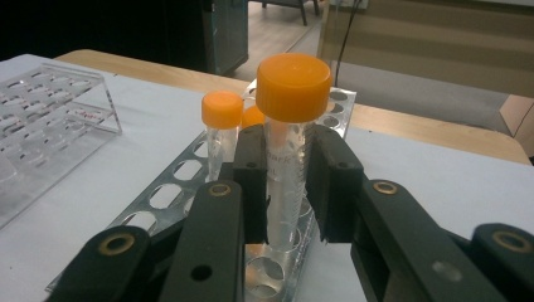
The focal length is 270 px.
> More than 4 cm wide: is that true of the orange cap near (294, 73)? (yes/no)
No
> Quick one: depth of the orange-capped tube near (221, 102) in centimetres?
13.5 cm
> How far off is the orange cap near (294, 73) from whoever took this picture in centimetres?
6.8 cm
